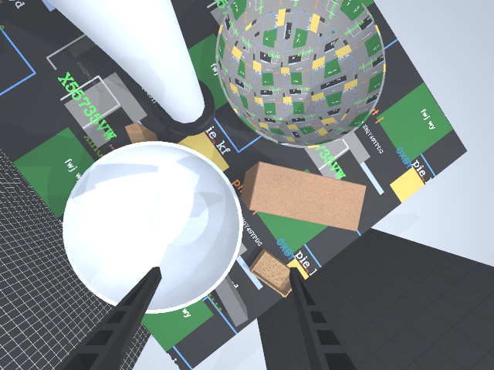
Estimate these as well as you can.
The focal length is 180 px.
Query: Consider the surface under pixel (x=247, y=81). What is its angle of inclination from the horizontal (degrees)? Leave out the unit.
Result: 44
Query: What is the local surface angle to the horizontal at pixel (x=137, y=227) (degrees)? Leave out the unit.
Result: 41
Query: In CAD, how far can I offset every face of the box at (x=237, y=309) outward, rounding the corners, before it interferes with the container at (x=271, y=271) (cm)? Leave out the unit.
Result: 3.6
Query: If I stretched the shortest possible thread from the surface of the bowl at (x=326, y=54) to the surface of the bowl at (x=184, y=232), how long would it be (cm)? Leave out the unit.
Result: 6.2
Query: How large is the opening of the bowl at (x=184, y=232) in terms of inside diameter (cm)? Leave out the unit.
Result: 19.3
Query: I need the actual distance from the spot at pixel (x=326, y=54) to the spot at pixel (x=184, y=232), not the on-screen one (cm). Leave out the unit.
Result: 36.5
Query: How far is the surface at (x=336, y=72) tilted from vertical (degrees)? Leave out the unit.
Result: 42
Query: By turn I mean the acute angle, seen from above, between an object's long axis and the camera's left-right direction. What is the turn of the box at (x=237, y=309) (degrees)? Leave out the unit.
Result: 62
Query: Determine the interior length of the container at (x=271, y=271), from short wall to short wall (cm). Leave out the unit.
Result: 7.0
